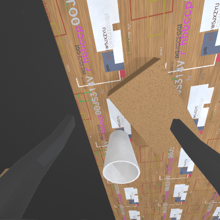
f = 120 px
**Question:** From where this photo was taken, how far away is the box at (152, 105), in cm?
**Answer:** That's 22.0 cm.

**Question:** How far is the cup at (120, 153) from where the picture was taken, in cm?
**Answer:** Its depth is about 21.5 cm.

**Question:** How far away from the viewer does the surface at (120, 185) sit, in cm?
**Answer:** 40.4 cm from the camera.

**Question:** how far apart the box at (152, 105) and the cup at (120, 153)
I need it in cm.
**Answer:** Around 10.7 cm.

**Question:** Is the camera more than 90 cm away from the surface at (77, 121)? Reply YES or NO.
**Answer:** YES

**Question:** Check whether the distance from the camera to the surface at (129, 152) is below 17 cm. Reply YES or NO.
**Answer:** NO

